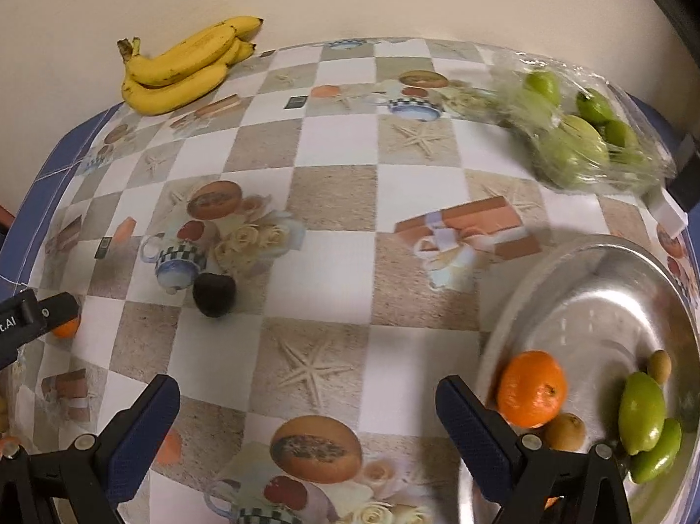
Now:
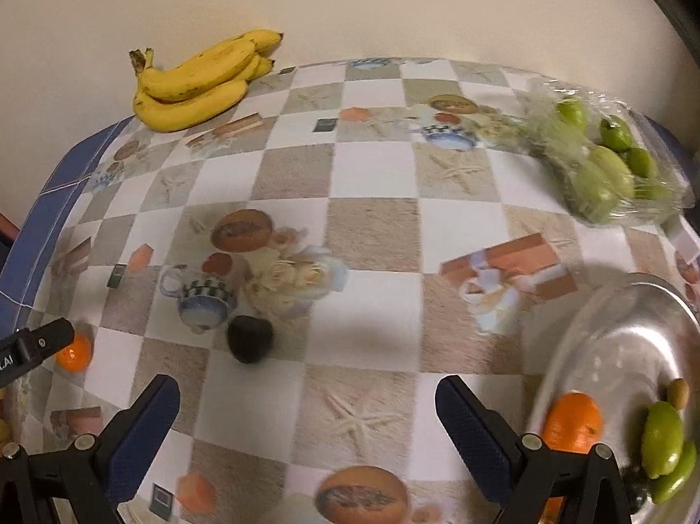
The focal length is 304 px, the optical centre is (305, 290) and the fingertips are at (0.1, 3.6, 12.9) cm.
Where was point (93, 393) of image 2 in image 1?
[79, 357]
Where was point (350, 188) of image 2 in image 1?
[313, 158]
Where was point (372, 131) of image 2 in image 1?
[340, 106]
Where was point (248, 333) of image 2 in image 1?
[213, 290]
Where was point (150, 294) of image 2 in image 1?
[132, 262]
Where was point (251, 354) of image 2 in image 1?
[216, 309]
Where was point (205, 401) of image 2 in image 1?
[175, 355]
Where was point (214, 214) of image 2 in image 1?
[191, 187]
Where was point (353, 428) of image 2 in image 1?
[307, 377]
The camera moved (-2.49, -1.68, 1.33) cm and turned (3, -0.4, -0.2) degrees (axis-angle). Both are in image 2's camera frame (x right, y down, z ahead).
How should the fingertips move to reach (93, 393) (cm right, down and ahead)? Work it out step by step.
Same point in image 1: (79, 357)
Lens distortion: too large to triangulate
Estimated depth ≈ 20.5 cm
Right of the camera ≈ -18.3 cm
Down from the camera ≈ 8.9 cm
From the fingertips = (right, down, depth) - fingertips = (-18.3, 8.9, 20.5) - (0.1, 3.6, 12.9) = (-18.4, 5.3, 7.6) cm
If I closed now, would that point be between the fingertips? no
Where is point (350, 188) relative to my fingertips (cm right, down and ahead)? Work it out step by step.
Same point in image 1: (313, 158)
Lens distortion: small
Without the rotation = (313, 158) rotated by (-3, 0.4, 0.2) degrees = (315, 177)
Shift in x = 315 - 350 = -35 px
Pixels from centre = 315 - 305 = 10 px
Depth = (focal length * move right - pixels from centre * move ahead) / shift = (304 * (-2.49) - 10 * 1.33) / (-35) = (-756.96 - 13.3) / (-35) = -770.26 / (-35) = 22.0 cm
Right of the camera ≈ 3.4 cm
Down from the camera ≈ -7.8 cm
From the fingertips = (right, down, depth) - fingertips = (3.4, -7.8, 22.0) - (0.1, 3.6, 12.9) = (3.3, -11.4, 9.1) cm
If I closed now, would that point be between the fingertips? no
